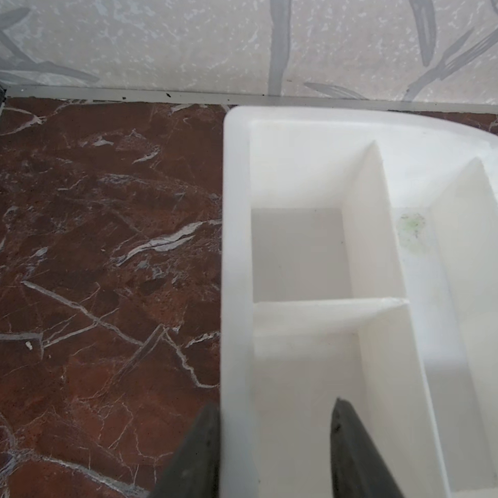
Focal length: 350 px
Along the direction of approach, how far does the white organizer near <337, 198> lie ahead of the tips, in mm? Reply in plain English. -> The remaining forward travel before the fingers are even with the white organizer near <337, 198> is 95 millimetres.
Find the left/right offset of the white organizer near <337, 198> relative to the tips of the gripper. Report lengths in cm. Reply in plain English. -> To line the gripper up with the white organizer near <337, 198>, it needs to move 3.0 centimetres to the right.
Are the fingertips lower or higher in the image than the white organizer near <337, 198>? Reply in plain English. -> In the image, the fingertips appear lower than the white organizer near <337, 198>.
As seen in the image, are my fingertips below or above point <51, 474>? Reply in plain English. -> In the image, the fingertips are above point <51, 474>.
